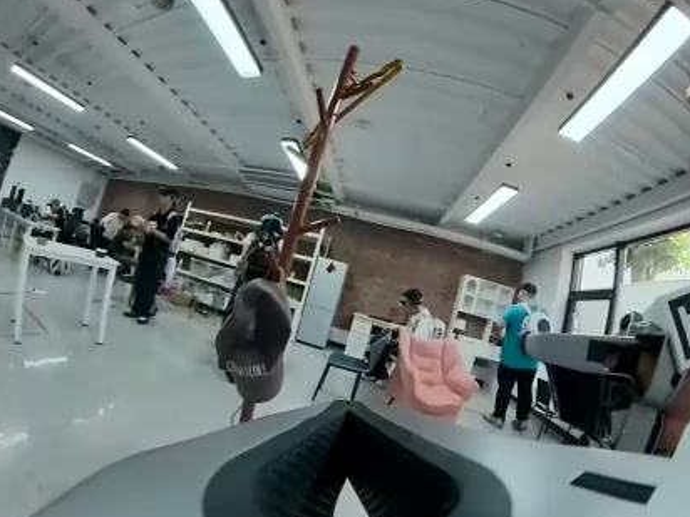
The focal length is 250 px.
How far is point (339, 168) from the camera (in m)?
3.77
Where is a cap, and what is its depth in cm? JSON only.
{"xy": [253, 340], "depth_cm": 46.4}
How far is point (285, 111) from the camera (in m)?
2.64
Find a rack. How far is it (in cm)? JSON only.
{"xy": [319, 164], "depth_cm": 56.8}
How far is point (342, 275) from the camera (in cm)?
423.1
